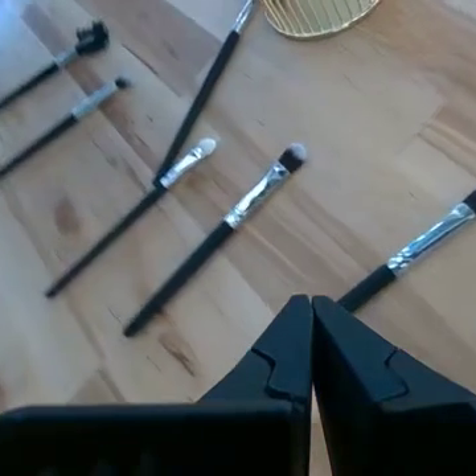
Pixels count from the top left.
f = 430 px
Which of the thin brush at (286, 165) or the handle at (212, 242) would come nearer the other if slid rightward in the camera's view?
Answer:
the handle
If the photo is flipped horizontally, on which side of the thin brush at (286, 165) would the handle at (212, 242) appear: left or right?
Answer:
right
